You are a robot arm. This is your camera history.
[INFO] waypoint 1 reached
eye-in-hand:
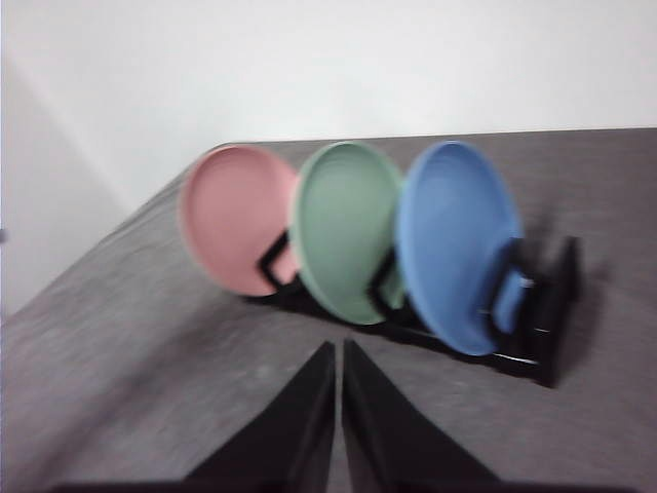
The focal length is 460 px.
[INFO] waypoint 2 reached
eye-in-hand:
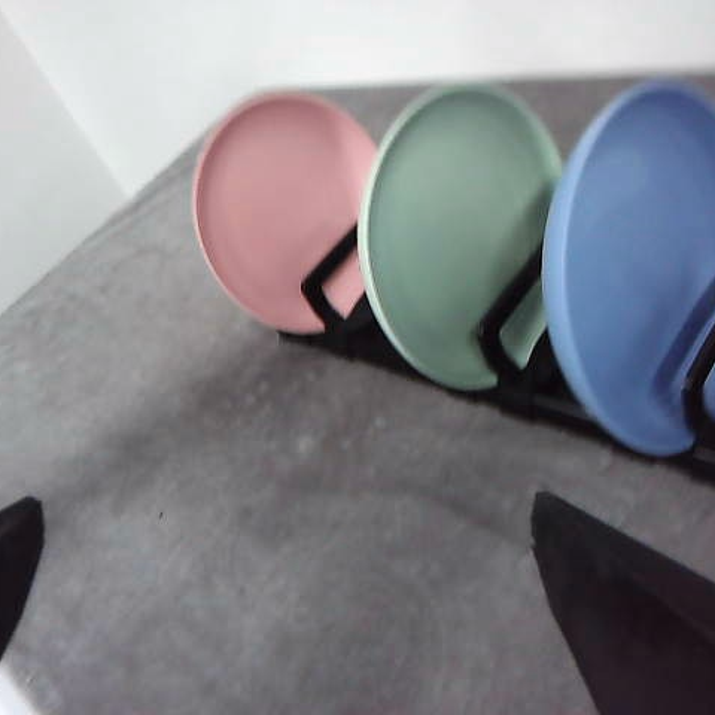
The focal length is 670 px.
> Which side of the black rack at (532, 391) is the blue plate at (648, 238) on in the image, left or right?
right
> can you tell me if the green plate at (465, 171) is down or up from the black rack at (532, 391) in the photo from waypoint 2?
up
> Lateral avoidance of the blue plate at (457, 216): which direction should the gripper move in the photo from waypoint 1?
left
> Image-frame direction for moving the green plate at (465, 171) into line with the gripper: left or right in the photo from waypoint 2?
left
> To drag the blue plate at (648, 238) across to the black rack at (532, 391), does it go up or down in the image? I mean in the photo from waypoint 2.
down
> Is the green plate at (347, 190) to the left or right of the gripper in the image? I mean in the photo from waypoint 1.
right
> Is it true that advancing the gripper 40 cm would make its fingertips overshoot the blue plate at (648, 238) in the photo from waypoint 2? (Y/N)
Y
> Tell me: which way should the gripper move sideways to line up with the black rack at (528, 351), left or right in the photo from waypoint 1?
right
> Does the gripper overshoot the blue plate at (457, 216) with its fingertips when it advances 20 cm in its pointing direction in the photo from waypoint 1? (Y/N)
N
